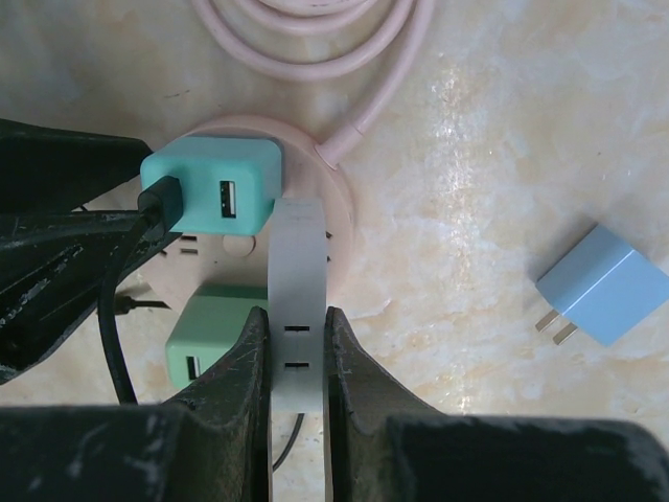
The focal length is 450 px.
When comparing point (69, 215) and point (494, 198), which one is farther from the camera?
point (494, 198)

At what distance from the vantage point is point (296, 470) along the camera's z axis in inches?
11.71

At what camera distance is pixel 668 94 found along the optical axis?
0.20 meters

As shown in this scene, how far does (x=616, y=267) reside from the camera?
0.662 feet

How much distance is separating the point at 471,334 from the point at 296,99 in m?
0.15

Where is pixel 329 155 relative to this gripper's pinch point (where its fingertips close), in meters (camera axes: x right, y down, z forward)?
(0.008, -0.065, 0.056)

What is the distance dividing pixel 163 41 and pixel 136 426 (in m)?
0.20

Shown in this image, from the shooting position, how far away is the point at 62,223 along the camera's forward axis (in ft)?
0.47

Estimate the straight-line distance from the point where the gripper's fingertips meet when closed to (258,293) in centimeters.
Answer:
5.7

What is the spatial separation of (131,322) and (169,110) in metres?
0.12

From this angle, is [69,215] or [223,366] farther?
[69,215]

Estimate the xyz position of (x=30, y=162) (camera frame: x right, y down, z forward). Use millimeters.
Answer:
(-121, -35, 174)

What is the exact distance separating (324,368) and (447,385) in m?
0.18

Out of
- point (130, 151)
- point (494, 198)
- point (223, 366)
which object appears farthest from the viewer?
point (494, 198)

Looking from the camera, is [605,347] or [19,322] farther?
[605,347]

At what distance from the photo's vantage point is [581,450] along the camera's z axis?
0.03m

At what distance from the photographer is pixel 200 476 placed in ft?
0.15

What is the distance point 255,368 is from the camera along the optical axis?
0.314ft

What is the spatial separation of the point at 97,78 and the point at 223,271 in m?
0.10

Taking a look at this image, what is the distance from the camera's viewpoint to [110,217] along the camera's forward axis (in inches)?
5.99

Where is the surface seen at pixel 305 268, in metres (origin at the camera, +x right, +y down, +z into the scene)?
(-0.008, 0.005, 0.123)

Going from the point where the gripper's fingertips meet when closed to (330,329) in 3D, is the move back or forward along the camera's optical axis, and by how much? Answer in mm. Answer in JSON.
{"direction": "back", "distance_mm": 25}

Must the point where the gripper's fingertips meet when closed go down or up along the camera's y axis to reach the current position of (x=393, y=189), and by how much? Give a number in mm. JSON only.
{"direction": "up", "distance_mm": 51}

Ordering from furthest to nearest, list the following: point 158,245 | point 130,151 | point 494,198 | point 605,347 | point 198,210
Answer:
point 605,347
point 494,198
point 130,151
point 158,245
point 198,210

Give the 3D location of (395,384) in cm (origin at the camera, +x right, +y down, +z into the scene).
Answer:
(1.2, 2.6, 9.0)

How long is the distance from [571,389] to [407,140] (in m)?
0.17

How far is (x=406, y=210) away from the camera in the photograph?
222 millimetres
